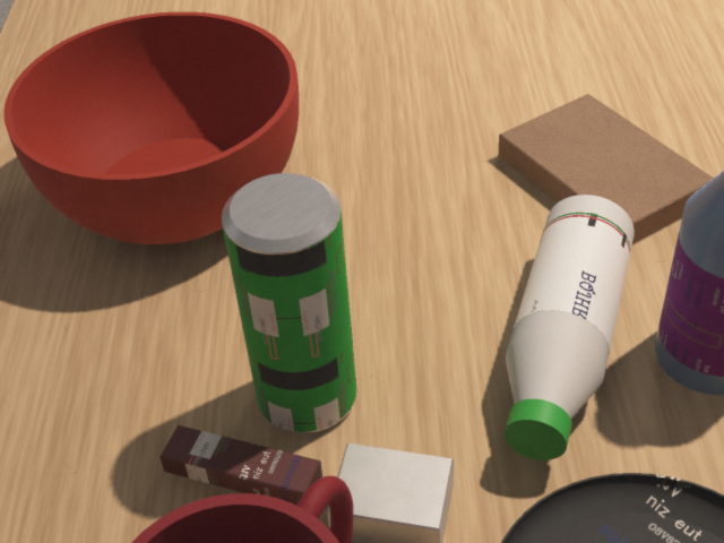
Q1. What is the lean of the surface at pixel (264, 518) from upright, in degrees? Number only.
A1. 0

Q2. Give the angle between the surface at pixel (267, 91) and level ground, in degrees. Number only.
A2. 72

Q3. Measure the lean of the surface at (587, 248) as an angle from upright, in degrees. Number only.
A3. 81

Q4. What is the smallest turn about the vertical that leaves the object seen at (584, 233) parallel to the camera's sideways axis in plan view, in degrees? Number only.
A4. 72

